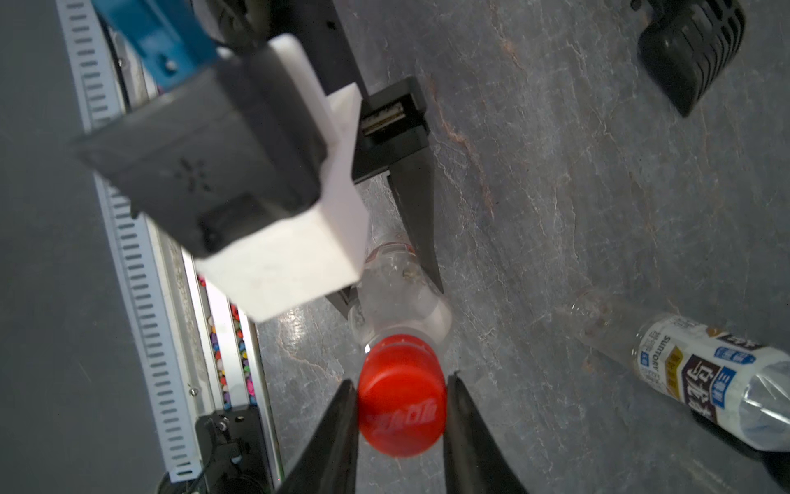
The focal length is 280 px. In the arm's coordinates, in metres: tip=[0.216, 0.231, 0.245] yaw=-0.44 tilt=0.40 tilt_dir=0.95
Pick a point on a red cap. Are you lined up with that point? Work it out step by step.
Red cap: pixel (401, 378)
Where the gripper would land: (399, 398)
Gap right in the image ~ 0.000 m
Gap up in the image ~ 0.012 m
Image right, in the arm's axes = (cos(yaw), sin(yaw)) = (cos(-0.44), sin(-0.44)) = (0.905, -0.426)
Image up, in the arm's axes = (-sin(yaw), cos(yaw)) = (0.426, 0.905)
Move = gap right * image right + gap up * image up = 0.000 * (0.905, -0.426) + 0.012 * (0.426, 0.905) = (0.005, 0.011) m
New position = tip + move = (0.216, 0.231) + (0.005, 0.011) = (0.221, 0.242) m
Distance to move = sqrt(0.005**2 + 0.011**2) = 0.012 m
Lined up (within 0.02 m)? 0.012 < 0.02, so yes
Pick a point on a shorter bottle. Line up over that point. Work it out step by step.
Shorter bottle: pixel (725, 374)
Where the gripper would land: (399, 398)
Gap right in the image ~ 0.226 m
Gap up in the image ~ -0.038 m (measured in the arm's xy plane; from this camera angle, the point appears above the landing spot)
Image right, in the arm's axes = (cos(yaw), sin(yaw)) = (cos(-0.44), sin(-0.44)) = (0.905, -0.426)
Image up, in the arm's axes = (-sin(yaw), cos(yaw)) = (0.426, 0.905)
Move = gap right * image right + gap up * image up = 0.226 * (0.905, -0.426) + (-0.038) * (0.426, 0.905) = (0.188, -0.131) m
New position = tip + move = (0.216, 0.231) + (0.188, -0.131) = (0.404, 0.100) m
Distance to move = sqrt(0.188**2 + (-0.131)**2) = 0.229 m
Lined up to begin with (within 0.02 m)? 0.229 >= 0.02, so no
